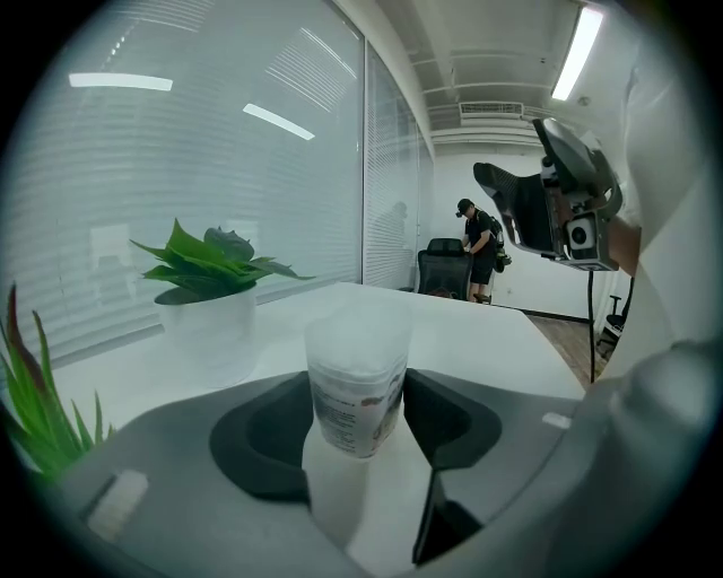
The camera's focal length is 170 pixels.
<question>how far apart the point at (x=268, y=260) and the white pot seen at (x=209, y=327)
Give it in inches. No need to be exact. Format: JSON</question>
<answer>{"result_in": 4}</answer>
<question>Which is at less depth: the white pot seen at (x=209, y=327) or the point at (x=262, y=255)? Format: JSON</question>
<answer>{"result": "white pot seen at (x=209, y=327)"}</answer>
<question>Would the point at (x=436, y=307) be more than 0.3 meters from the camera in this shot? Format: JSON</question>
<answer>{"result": true}</answer>
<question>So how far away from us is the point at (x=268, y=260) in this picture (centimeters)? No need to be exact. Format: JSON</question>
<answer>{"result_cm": 18}</answer>
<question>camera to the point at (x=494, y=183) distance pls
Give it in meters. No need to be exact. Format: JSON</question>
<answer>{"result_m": 0.13}</answer>
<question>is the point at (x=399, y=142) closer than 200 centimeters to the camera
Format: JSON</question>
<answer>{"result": true}</answer>
